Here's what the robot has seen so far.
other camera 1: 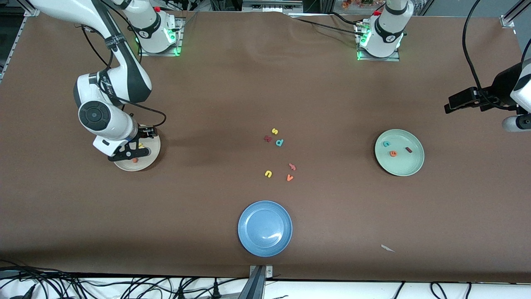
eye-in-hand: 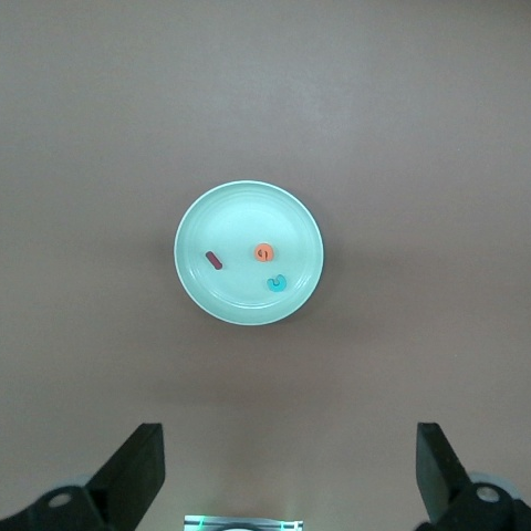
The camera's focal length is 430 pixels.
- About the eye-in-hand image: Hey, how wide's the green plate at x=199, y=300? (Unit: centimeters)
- 19.8 centimeters.
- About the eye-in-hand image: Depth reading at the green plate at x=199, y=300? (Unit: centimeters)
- 58.6 centimeters.
